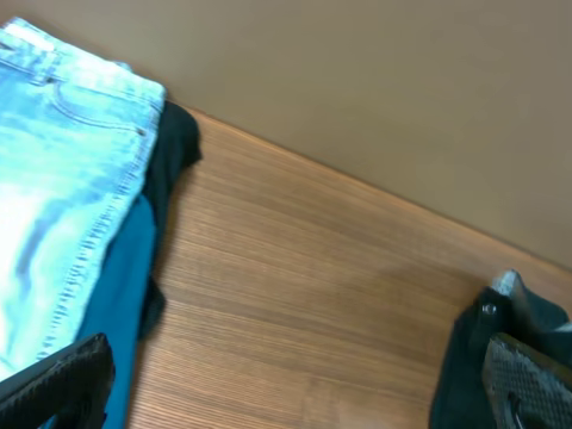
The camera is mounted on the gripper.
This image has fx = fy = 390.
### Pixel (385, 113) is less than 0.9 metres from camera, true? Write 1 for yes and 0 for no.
1

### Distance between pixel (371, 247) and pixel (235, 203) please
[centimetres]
19.0 centimetres.

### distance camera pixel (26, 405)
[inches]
2.7 inches.

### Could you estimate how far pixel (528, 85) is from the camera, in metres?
0.356 metres.

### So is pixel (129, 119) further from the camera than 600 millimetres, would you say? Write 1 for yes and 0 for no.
0

